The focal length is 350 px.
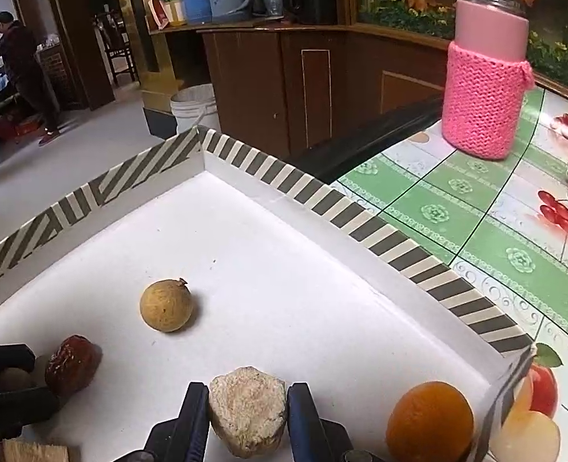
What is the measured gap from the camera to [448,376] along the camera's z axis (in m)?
0.13

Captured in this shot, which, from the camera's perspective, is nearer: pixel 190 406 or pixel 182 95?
pixel 190 406

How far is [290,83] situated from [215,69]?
38.3 cm

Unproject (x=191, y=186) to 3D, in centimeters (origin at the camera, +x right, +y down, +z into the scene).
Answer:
(-6.0, -3.0, 22.7)

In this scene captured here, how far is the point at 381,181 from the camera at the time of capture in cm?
25.7

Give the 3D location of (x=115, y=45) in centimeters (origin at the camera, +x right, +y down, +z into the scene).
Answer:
(-190.3, -236.0, 349.9)

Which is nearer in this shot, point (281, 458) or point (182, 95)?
point (281, 458)

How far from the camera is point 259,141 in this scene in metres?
1.51

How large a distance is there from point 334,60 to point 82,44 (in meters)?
2.79

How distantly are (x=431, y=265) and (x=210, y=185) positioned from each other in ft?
0.48

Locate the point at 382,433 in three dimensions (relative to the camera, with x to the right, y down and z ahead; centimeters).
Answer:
(4.1, 7.7, 11.8)

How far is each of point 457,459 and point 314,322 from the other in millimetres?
87

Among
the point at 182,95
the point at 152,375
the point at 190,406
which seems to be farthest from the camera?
the point at 182,95

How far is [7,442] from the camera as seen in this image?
8.7 cm

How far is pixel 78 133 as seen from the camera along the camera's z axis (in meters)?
2.52

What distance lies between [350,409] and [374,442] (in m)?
0.02

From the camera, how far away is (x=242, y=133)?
1559 millimetres

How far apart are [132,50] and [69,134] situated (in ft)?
3.92

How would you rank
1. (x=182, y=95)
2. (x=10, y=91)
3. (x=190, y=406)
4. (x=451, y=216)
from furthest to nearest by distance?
(x=10, y=91) → (x=182, y=95) → (x=451, y=216) → (x=190, y=406)

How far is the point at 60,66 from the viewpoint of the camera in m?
2.75

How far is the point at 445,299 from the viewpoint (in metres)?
0.14

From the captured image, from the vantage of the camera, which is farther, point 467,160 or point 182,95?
point 182,95

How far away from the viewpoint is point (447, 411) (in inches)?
3.83
